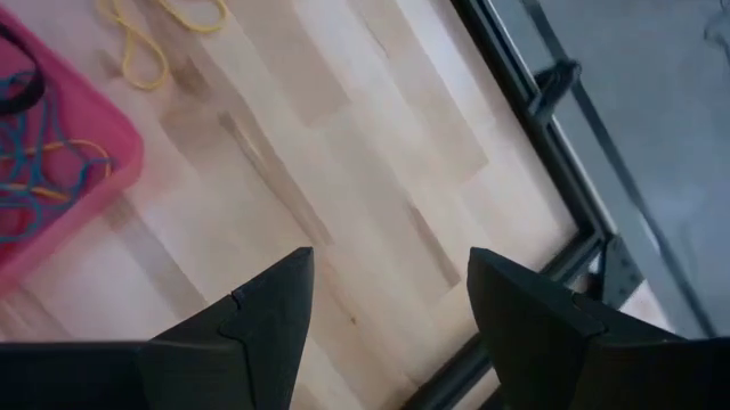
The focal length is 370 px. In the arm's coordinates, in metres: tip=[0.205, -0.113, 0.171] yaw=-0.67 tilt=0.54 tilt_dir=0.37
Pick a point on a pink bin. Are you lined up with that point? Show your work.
Pink bin: at (92, 121)
Spot straight below the gripper: (306, 250)
Gap right in the image ~ -0.145 m
Gap up in the image ~ 0.085 m
Image right, in the arm's axes = (cos(yaw), sin(yaw)) = (cos(-0.67), sin(-0.67)) = (0.784, -0.621)
Image up, in the arm's axes = (-sin(yaw), cos(yaw)) = (0.621, 0.784)
Move = gap right * image right + gap up * image up = -0.145 * (0.784, -0.621) + 0.085 * (0.621, 0.784) = (-0.061, 0.157) m
New position = tip + move = (0.205, -0.113) + (-0.061, 0.157) = (0.144, 0.044) m
Length of the move = sqrt((-0.061)**2 + 0.157**2) = 0.168 m
Lined up (within 0.02 m)? 0.168 >= 0.02, so no
